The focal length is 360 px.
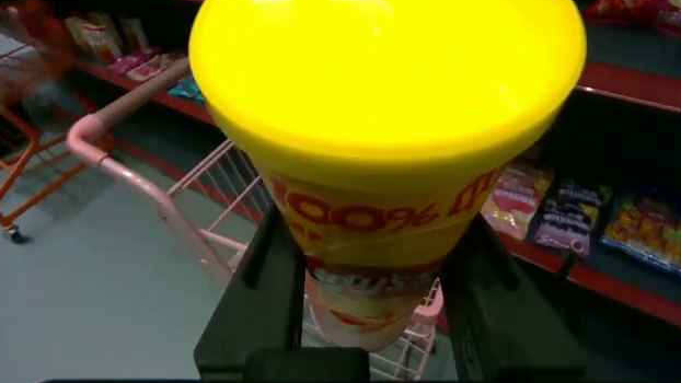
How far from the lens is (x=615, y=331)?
1036 mm

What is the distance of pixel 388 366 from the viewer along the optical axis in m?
1.047

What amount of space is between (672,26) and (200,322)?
1424 mm

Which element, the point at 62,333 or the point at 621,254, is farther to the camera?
the point at 62,333

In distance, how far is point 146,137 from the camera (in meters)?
1.954

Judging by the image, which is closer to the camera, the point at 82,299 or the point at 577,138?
the point at 577,138

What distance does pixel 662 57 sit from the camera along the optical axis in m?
0.530

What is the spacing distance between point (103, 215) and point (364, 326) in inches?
71.02

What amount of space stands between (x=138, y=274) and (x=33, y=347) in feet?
1.245

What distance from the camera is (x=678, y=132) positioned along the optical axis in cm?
77.3

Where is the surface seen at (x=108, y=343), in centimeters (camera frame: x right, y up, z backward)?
(-79.5, -52.1, -120.7)

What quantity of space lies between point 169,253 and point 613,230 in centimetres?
146.0

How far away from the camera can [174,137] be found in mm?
1932

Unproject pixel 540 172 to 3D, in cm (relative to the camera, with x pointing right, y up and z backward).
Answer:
(52.1, 4.9, -92.4)

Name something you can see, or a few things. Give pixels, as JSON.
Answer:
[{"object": "yellow-lidded chip canister", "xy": [387, 81]}]

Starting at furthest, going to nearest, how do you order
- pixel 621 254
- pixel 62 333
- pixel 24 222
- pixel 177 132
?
pixel 177 132 → pixel 24 222 → pixel 62 333 → pixel 621 254

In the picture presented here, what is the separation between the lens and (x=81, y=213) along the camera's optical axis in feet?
5.179

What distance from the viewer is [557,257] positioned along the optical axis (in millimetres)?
780
